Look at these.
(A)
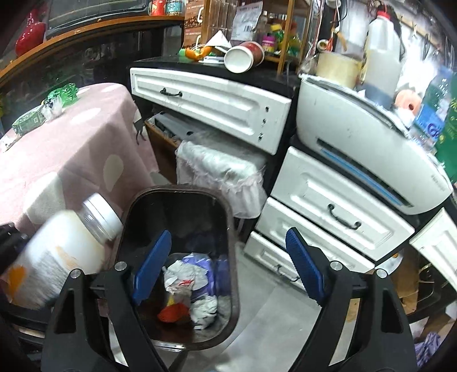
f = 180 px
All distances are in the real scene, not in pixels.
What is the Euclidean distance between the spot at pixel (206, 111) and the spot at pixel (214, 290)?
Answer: It comes to 52.8 cm.
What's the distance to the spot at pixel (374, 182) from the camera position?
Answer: It's 28.1 cm away.
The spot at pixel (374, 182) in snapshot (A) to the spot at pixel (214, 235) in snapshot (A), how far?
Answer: Estimated: 40.1 cm.
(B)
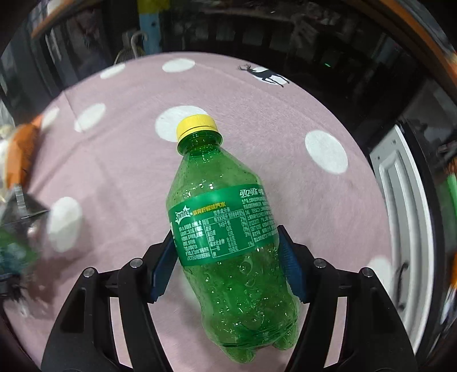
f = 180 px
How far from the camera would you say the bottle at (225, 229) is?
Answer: The depth is 8.2 cm.
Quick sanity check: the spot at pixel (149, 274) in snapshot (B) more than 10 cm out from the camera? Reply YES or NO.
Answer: NO.
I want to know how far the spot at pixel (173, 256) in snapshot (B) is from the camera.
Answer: 9.6 cm from the camera.
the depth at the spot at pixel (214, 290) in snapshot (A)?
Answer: The spot at pixel (214, 290) in snapshot (A) sits about 44.6 cm away.
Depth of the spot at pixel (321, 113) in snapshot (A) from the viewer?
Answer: I'd estimate 27.8 cm.
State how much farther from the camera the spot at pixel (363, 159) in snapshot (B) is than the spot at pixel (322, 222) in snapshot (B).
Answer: The spot at pixel (363, 159) in snapshot (B) is 4.9 cm farther back.
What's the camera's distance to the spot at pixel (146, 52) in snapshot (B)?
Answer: Around 57.4 cm.
